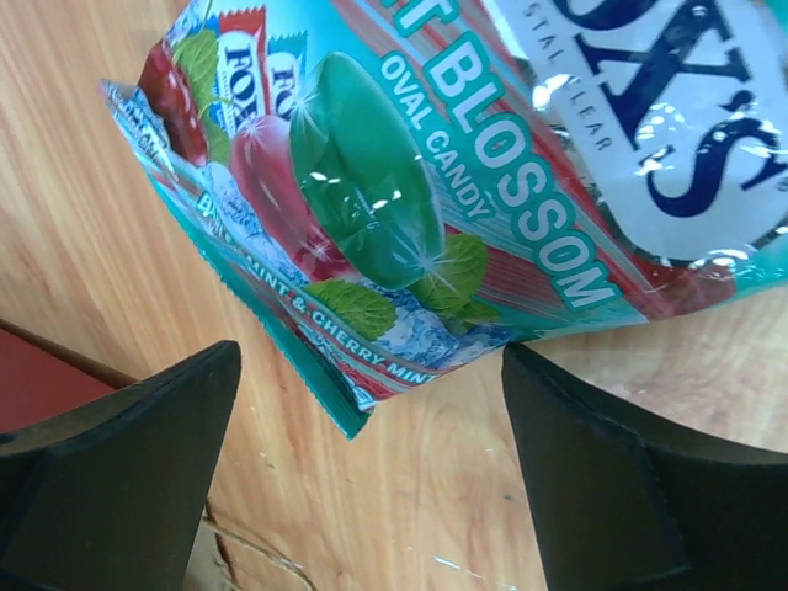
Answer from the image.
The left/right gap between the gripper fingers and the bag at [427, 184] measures 1.4 cm right.
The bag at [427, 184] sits 9.8 cm from the camera.
